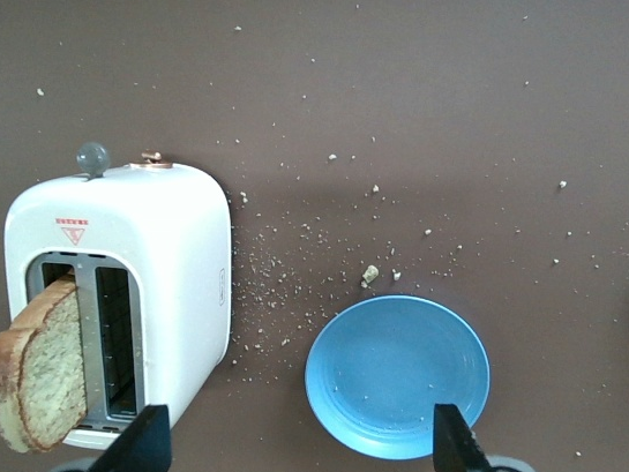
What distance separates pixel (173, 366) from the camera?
About 35.2 cm.
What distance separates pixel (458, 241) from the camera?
About 45.9 cm.
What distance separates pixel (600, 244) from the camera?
About 44.4 cm.
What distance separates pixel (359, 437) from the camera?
About 50.5 cm.
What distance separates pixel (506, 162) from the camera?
About 43.6 cm.
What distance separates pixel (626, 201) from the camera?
About 43.2 cm.
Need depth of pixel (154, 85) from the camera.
About 45.6 cm.
